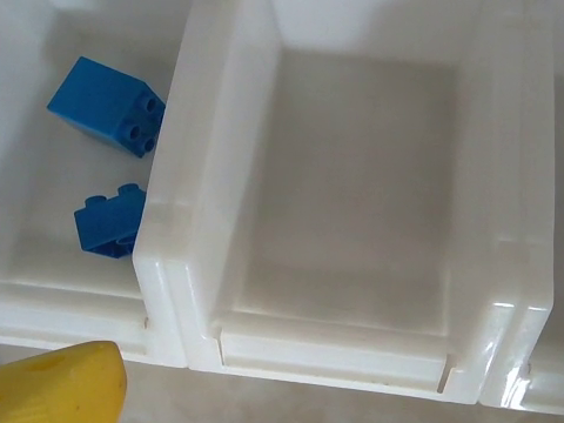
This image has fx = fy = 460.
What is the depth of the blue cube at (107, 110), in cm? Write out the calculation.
Real span ≈ 3.4 cm
Edges: (95, 136), (126, 74)
Span in pixels = √((126 − 95)² + (136 − 74)²) = 69 px
Distance = focal length × real span / span in pixels = 460 × 3.4 / 69 = 22.7 cm
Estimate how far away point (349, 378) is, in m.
0.19
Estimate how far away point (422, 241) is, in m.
0.23
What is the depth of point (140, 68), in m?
0.26
